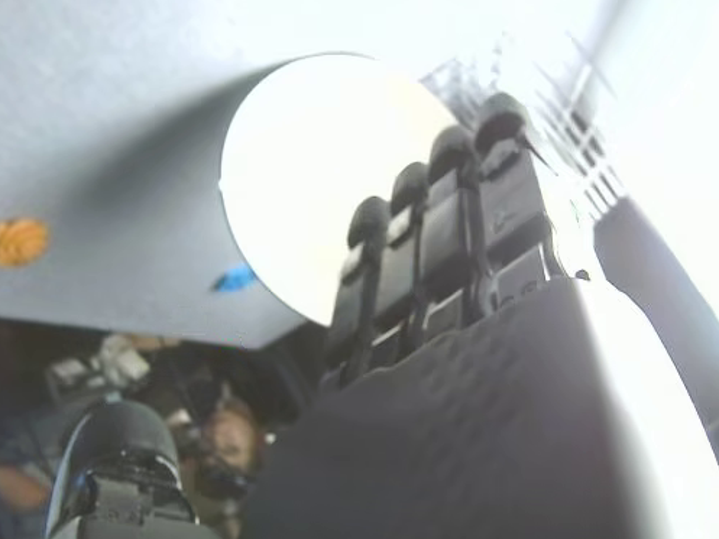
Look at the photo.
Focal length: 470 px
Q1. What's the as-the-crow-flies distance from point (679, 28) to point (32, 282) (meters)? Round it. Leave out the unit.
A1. 0.59

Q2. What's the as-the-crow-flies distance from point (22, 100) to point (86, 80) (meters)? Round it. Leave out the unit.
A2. 0.03

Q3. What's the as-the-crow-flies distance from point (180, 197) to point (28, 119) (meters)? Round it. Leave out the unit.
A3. 0.13

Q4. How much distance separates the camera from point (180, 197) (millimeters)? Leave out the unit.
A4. 367

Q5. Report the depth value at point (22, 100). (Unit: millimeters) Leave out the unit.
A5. 229

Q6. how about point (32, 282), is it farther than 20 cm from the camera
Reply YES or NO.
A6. YES

